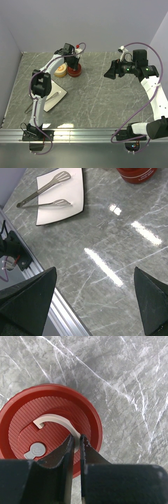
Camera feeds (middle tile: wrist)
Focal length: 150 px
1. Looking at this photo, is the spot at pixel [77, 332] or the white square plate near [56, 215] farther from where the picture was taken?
The white square plate near [56, 215].
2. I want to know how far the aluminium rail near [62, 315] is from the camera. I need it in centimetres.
About 50.9cm.
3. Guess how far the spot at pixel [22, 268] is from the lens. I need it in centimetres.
About 62.8cm.
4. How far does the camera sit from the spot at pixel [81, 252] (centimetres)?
About 49.9cm.
